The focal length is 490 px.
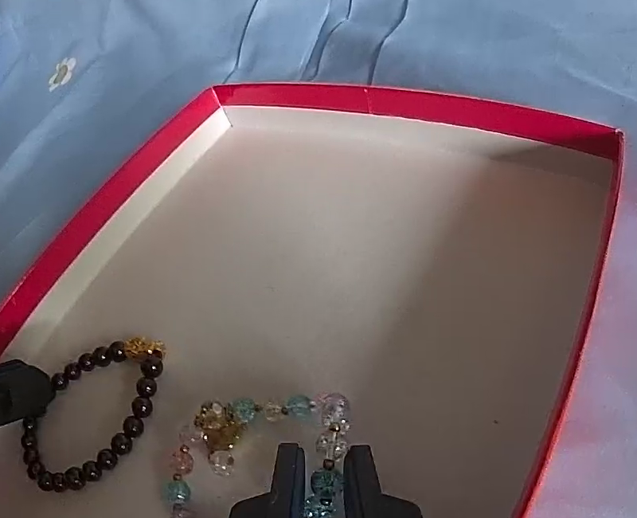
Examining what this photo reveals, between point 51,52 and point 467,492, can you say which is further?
point 51,52

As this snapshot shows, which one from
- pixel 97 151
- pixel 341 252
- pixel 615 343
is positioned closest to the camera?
pixel 615 343

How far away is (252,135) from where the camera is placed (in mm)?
260

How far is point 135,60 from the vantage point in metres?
0.42

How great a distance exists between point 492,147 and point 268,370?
0.13 meters

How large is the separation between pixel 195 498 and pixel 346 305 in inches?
3.21

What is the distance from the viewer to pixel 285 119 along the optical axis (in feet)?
0.81

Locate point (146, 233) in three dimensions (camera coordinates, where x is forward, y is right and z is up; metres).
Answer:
(0.228, -0.083, 0.014)

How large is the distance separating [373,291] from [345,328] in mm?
17

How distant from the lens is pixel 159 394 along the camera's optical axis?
0.16 metres

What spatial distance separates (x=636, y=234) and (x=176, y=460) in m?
0.18

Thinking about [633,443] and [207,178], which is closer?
[633,443]

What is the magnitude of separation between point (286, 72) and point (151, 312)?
21.3 centimetres

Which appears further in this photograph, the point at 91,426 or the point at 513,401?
the point at 91,426

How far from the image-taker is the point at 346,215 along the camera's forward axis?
199 millimetres

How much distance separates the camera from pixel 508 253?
16.4cm

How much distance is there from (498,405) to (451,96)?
128mm

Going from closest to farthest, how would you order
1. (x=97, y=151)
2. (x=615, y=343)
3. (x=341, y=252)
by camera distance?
(x=615, y=343)
(x=341, y=252)
(x=97, y=151)

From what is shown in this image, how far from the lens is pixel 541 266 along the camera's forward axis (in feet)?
0.51

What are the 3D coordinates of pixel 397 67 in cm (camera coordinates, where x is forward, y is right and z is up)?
(25.5, 4.3, 10.7)

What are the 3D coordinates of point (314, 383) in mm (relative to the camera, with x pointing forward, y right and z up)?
(150, -1, -39)

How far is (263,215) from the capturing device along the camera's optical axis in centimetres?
21.3

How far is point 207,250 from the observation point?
0.681 ft
